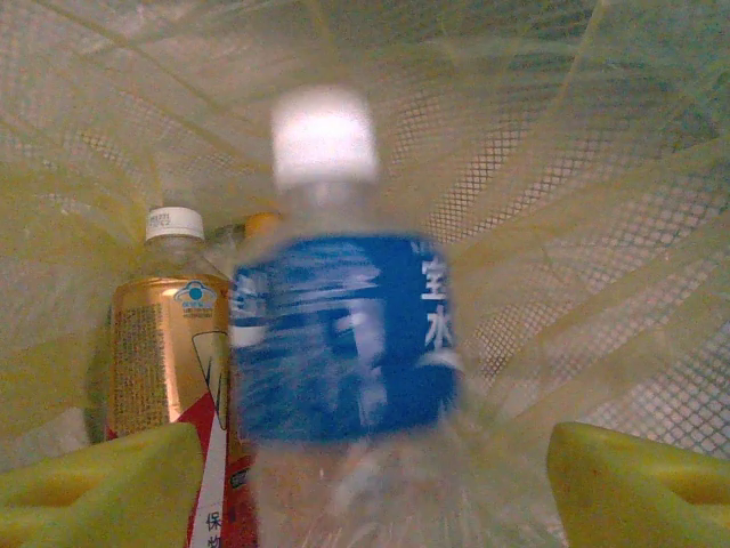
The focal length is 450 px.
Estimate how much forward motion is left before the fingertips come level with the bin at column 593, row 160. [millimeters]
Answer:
67 millimeters
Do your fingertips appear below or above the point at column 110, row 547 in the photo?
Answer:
above
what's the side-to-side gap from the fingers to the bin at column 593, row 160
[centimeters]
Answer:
6.6 centimeters to the right
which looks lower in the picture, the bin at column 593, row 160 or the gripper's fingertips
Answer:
the gripper's fingertips
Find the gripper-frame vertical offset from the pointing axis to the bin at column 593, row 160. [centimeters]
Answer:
4.5 centimeters up
